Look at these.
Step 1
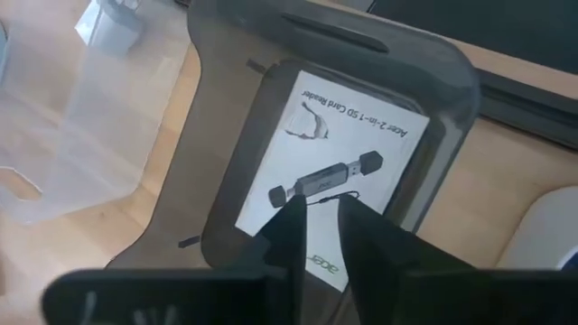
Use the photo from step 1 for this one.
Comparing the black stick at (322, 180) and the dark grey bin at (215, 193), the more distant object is the dark grey bin.
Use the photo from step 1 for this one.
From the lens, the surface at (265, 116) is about 213 mm away.
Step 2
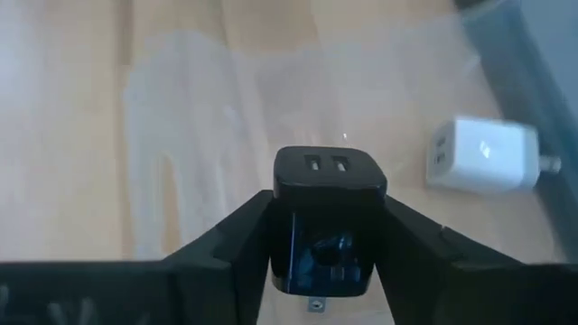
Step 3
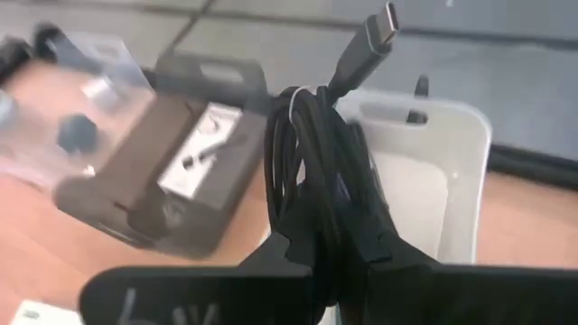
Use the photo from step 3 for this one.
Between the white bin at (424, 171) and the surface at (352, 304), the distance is 241 mm.
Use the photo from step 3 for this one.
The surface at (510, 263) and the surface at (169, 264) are 301 mm apart.
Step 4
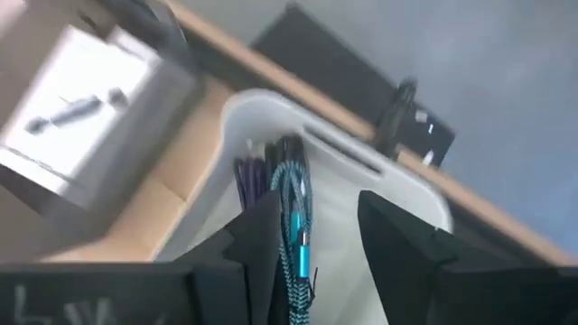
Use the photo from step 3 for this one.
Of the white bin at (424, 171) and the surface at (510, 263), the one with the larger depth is the white bin at (424, 171).
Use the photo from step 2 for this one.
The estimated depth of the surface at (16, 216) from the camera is 175 mm.
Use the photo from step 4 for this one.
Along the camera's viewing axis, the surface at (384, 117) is 203 mm out.
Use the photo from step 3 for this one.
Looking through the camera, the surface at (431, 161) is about 278 mm away.
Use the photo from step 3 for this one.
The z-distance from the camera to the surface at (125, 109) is 424 mm.
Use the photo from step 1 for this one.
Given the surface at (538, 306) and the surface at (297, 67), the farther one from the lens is the surface at (297, 67).
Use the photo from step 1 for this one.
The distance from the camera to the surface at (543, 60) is 155 mm.
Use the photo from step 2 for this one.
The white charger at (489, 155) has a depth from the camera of 138 mm.
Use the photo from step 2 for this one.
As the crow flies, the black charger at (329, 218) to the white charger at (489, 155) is 101 mm.
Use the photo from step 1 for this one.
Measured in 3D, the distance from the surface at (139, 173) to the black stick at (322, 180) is 178 mm.
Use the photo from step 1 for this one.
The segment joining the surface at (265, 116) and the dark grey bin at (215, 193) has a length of 75 mm.
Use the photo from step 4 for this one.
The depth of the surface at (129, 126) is 230 mm.
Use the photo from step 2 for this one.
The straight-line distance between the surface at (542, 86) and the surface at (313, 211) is 160 mm.
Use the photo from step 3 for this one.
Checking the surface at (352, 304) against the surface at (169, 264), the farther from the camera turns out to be the surface at (169, 264).
